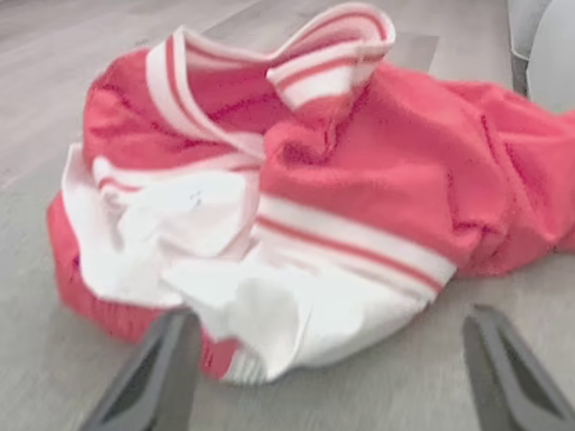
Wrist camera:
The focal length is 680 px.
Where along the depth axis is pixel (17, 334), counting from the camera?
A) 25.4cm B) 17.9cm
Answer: A)
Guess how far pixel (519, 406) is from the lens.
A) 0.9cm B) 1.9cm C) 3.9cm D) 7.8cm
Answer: D)
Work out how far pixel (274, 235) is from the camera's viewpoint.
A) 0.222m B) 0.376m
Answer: A)
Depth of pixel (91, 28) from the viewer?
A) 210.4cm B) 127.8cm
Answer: A)
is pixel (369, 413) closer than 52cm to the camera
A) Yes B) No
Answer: A)
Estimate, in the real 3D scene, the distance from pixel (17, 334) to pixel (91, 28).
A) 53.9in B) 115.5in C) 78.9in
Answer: C)
